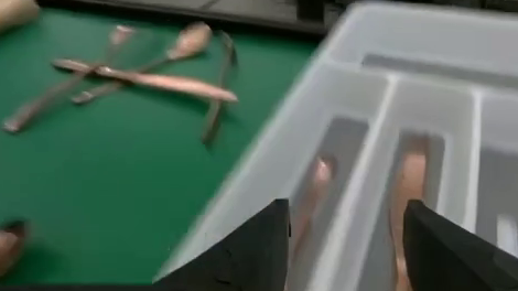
Tell me which way, left or right, the TCP should go for the copper spoon near (120, 33). Left.
Is the copper spoon near (120, 33) still farther away than 30 in along the line the tool tip is pointing? Yes or no? No.
In image space from the wrist cam, does the gripper go up or down toward the copper spoon near (120, 33)? Should be up.
